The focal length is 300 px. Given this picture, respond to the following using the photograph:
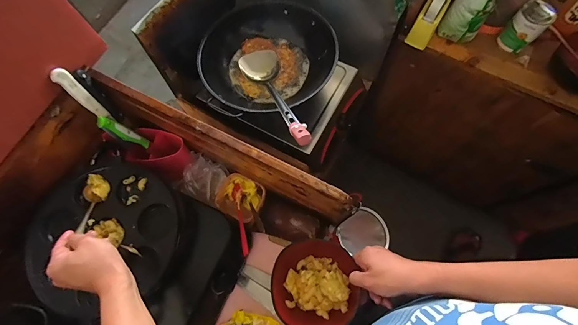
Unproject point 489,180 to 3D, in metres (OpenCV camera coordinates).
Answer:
(0.716, 0.064, 1.081)

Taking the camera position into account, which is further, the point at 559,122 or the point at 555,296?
the point at 559,122

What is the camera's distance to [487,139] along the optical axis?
97.1 centimetres

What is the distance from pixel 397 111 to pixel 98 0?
2044 mm

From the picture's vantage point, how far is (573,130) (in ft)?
2.551

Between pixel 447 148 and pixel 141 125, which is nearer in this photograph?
pixel 141 125

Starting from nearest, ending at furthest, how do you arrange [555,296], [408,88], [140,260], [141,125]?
[555,296] < [140,260] < [141,125] < [408,88]

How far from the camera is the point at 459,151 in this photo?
1084mm

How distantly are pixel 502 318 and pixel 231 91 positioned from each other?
633 mm

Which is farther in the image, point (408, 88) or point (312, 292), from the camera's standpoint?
point (408, 88)

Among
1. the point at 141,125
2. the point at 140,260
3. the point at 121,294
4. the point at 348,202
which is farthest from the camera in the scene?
the point at 141,125

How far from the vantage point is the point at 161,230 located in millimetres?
563

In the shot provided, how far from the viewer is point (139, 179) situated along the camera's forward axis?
60.8 cm

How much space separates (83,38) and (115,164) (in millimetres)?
240

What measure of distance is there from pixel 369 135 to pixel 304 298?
2.919 feet

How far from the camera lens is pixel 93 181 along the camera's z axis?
0.592 meters

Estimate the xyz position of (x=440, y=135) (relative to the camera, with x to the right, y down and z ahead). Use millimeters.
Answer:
(548, -98, 1092)

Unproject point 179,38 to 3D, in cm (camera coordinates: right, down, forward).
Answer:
(-23.7, -26.6, 65.1)

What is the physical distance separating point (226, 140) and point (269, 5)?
0.403m

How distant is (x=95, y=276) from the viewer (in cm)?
41.4

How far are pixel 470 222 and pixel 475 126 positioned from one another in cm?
60.9

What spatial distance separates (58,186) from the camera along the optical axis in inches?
22.82

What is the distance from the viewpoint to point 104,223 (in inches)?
22.55
